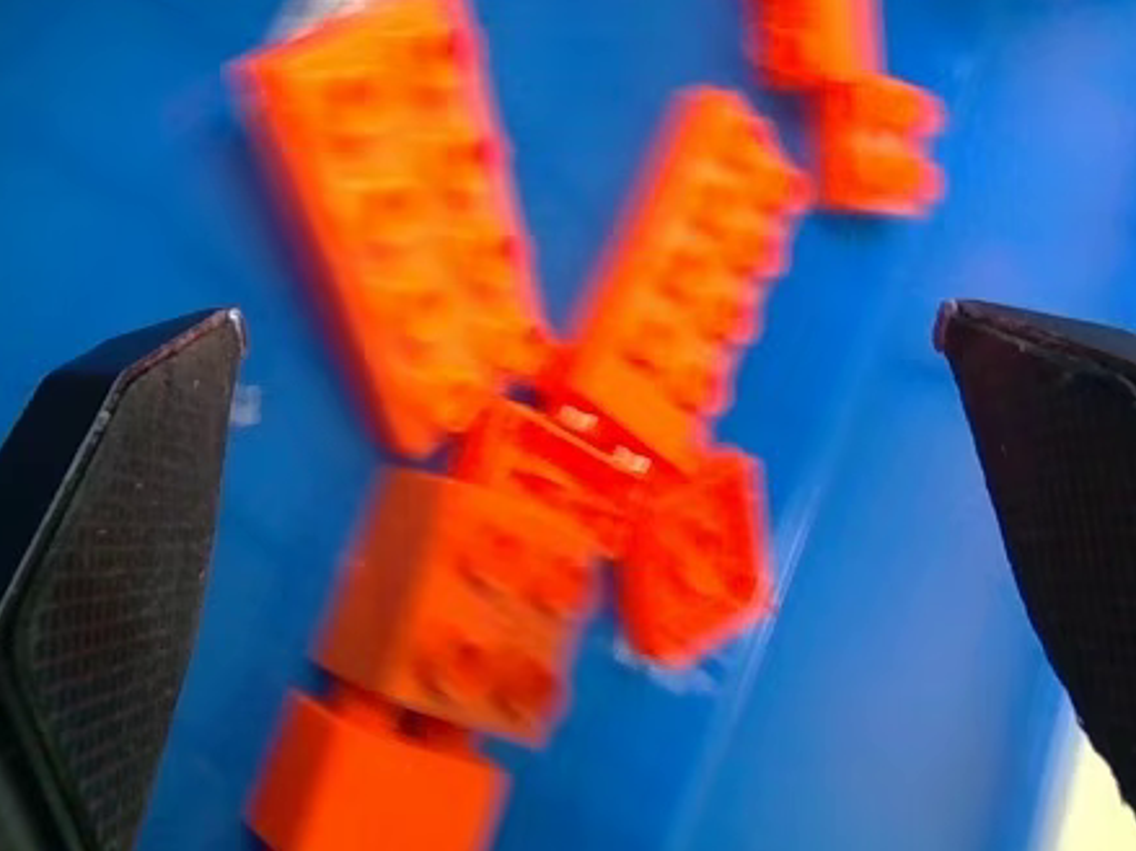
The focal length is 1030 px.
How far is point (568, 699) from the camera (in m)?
0.164
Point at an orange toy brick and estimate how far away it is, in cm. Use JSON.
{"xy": [461, 601], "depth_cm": 13.5}
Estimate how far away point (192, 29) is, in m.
0.132
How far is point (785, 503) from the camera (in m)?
0.198
